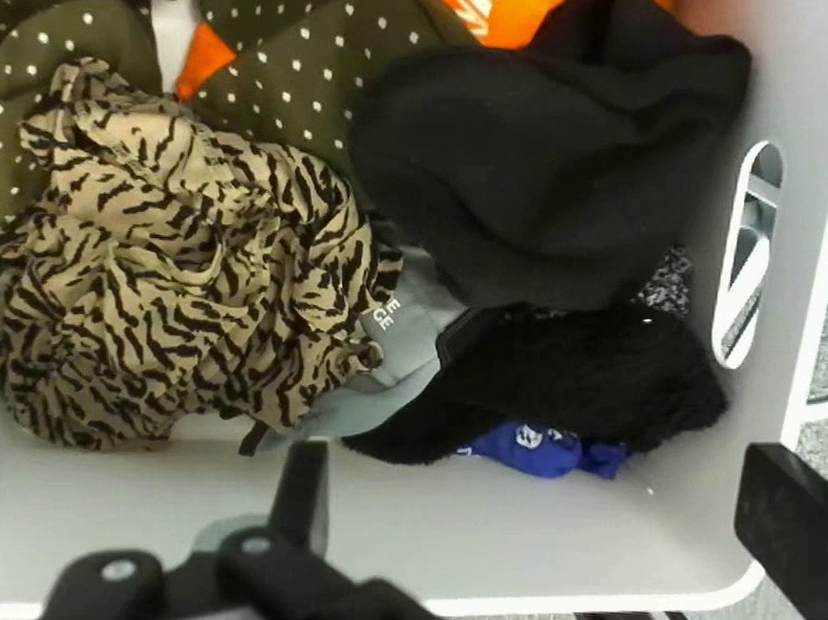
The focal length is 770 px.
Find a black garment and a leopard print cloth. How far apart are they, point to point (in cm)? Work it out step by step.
Black garment: pixel (535, 152), depth ≈ 32.8 cm
Leopard print cloth: pixel (190, 265), depth ≈ 37.2 cm
Gap in the image plane ≈ 16.4 cm
Depth gap = 37.2 − 32.8 = 4.4 cm
Total distance = √(gap in the image plane² + depth gap²) = √(16.4² + 4.4²) = 17.0 cm
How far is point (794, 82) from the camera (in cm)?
30.4
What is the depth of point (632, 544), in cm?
39.0
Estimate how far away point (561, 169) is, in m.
0.334
